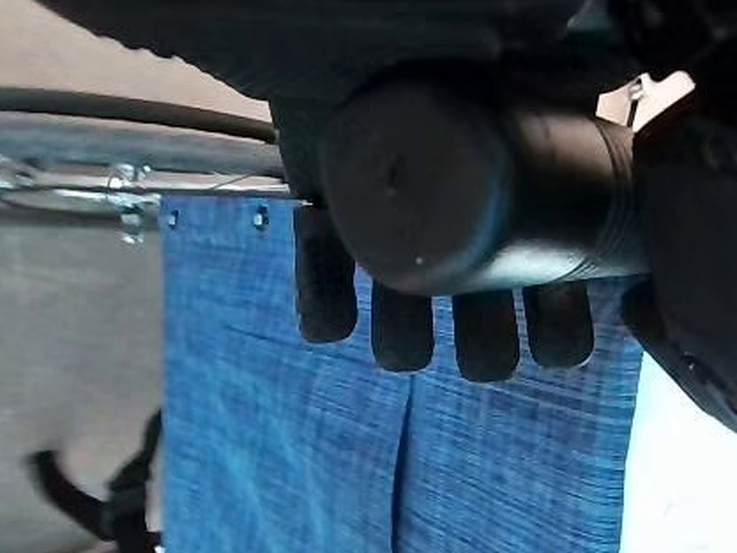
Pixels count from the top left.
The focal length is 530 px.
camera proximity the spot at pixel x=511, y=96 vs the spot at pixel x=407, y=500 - The spot at pixel x=511, y=96.
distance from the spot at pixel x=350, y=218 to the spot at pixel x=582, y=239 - 3.6 centimetres.
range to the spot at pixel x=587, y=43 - 6.5 centimetres.
